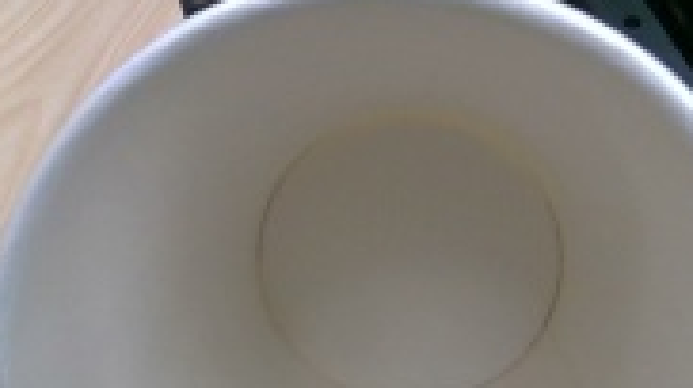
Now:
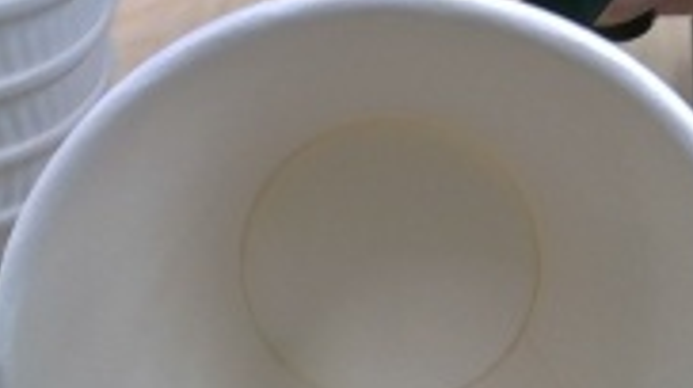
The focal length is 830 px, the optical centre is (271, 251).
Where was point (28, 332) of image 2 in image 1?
moved
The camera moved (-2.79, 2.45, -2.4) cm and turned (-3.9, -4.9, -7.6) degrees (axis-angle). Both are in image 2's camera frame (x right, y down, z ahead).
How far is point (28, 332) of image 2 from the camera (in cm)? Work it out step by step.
In image 1: it moved, so can't triangulate
Depth ≈ 7.5 cm
